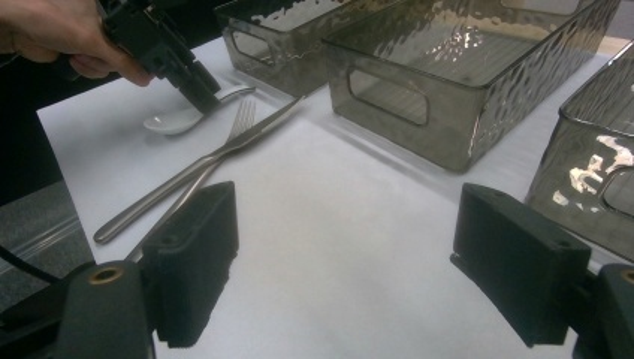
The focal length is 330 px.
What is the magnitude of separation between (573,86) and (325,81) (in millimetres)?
249

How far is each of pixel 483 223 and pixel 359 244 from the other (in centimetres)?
13.8

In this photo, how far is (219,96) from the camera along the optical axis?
1.274ft

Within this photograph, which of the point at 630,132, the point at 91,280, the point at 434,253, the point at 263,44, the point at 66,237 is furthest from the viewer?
the point at 66,237

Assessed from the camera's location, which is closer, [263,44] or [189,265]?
[189,265]

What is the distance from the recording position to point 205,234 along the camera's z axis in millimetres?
74

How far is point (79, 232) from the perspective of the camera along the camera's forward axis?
3.786 ft

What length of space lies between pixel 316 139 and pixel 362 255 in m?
0.133

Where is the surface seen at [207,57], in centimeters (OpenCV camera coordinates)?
(-16.4, -18.3, 48.6)

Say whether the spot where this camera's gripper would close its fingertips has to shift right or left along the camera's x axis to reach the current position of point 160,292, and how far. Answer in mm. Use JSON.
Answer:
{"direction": "left", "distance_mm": 40}

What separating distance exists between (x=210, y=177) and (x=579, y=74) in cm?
37.8

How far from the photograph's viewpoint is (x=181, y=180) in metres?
0.288

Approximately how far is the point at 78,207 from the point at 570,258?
34.7cm

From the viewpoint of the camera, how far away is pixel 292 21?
1.585ft

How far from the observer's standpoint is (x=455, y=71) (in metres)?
0.359

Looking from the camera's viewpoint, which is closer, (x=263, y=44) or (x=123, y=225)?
(x=123, y=225)

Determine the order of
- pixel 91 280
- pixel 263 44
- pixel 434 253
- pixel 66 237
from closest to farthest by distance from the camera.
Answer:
pixel 91 280 → pixel 434 253 → pixel 263 44 → pixel 66 237

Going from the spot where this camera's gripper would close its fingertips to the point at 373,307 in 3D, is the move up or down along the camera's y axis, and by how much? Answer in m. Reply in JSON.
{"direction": "down", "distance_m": 0.068}

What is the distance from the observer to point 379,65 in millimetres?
248

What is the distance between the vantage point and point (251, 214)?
0.835ft

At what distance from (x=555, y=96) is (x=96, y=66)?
433 millimetres

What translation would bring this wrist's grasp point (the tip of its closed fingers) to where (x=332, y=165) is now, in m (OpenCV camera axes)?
(0.005, -0.019, 0.169)

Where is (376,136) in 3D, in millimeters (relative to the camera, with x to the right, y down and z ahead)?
(55, -39, 300)

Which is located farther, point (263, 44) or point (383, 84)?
point (263, 44)

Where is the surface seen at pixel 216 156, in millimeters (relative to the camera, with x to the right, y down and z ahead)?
(-93, -22, 302)

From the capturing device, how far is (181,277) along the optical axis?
0.065 meters

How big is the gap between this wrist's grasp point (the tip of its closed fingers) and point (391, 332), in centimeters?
10.7
